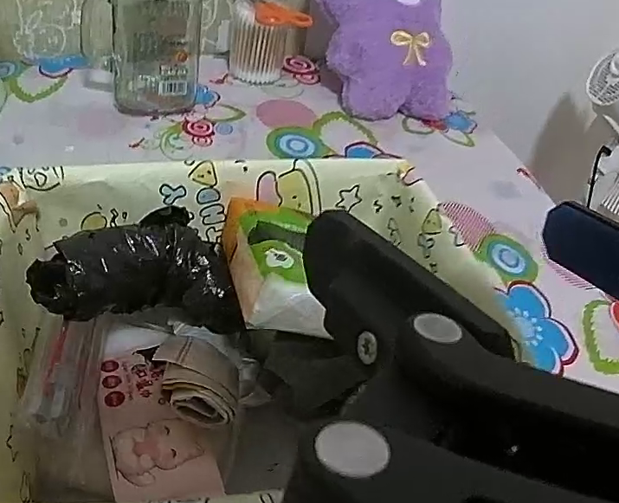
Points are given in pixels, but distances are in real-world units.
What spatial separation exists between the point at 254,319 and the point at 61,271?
0.07m

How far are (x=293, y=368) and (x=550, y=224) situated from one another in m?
0.11

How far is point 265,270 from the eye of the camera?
0.603 feet

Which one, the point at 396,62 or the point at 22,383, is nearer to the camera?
the point at 22,383

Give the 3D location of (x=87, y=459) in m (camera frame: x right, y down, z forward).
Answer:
(-0.080, 0.082, 0.181)

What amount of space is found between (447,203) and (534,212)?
89 mm

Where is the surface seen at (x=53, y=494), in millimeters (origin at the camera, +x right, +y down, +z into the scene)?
(-93, 99, 177)

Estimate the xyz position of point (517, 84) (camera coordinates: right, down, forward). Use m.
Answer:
(0.320, -0.231, 0.723)

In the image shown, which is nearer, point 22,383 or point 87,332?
point 22,383

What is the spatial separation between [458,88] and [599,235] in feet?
2.01

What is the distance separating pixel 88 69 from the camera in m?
0.48

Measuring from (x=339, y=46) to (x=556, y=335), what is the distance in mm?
319

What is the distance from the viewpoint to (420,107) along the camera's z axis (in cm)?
49.9

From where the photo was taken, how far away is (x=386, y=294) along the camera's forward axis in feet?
0.29

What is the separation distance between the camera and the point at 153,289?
20.6 centimetres

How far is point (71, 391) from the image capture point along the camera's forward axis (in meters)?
0.18

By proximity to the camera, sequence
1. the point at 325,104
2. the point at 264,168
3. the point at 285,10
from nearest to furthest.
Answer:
the point at 264,168 → the point at 285,10 → the point at 325,104

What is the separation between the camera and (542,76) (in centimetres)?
72.9

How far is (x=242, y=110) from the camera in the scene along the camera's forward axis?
1.519 ft

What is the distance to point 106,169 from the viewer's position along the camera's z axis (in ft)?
0.69

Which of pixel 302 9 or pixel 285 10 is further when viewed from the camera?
pixel 302 9

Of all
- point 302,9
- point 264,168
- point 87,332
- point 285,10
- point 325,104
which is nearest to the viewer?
point 87,332

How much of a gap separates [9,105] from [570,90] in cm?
79.8
